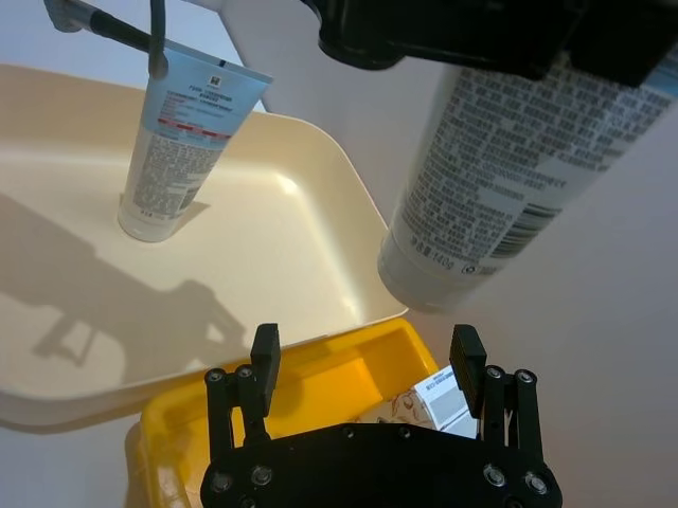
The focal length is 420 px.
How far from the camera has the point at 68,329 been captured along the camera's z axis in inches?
11.36

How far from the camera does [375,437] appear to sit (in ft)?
0.332

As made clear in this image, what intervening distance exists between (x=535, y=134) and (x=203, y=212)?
35.0 cm

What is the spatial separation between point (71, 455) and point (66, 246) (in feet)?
0.505

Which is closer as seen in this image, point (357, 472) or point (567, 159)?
point (357, 472)

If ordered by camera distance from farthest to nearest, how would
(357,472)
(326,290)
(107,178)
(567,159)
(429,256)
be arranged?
(326,290), (107,178), (429,256), (567,159), (357,472)

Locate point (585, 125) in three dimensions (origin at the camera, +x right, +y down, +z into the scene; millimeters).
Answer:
(71, -37, 119)

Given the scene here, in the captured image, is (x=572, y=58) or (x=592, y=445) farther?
(x=592, y=445)

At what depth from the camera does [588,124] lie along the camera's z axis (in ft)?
0.390

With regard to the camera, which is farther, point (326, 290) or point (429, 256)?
point (326, 290)

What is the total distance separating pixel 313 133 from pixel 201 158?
0.633 ft

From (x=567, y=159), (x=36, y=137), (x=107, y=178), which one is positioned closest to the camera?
(x=567, y=159)

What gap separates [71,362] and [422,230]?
26.1 centimetres

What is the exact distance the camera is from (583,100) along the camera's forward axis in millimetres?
114

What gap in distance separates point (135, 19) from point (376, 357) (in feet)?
1.656

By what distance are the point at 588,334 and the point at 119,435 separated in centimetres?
33.7

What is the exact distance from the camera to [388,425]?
10.4cm

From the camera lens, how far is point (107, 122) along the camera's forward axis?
355 mm

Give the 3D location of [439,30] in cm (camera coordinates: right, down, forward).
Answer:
(2.2, -5.1, 9.4)

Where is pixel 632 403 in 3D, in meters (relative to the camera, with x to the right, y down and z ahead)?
(0.205, 0.105, 0.289)

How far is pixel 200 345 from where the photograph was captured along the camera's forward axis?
0.336m

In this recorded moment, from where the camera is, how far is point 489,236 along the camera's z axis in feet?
0.497

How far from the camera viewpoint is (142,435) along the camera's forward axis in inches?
8.68
